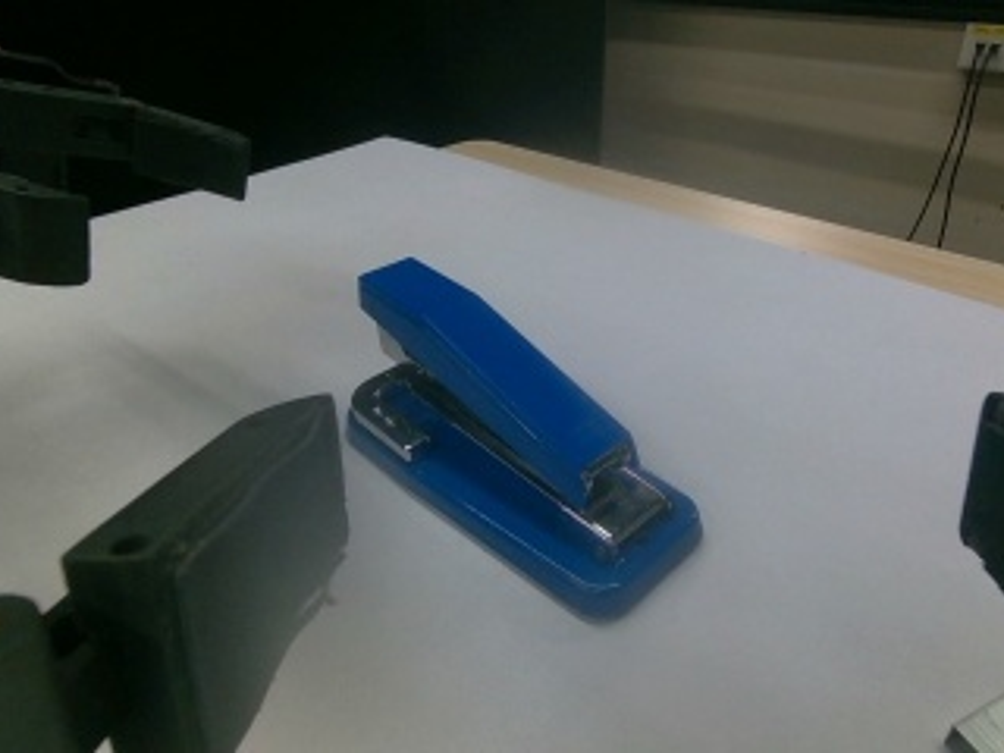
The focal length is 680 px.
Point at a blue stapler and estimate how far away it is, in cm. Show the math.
Position in the image: (475, 421)
Endpoints: (442, 509), (559, 375)
Size in the image = √((559 - 442)² + (509 - 375)²) = 178 px
True size ≈ 5.7 cm
Depth = focal length × true size / size in the image = 680 × 5.7 / 178 = 21.8 cm
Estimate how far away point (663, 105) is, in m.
1.55
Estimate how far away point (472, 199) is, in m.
0.46
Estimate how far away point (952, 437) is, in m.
0.24
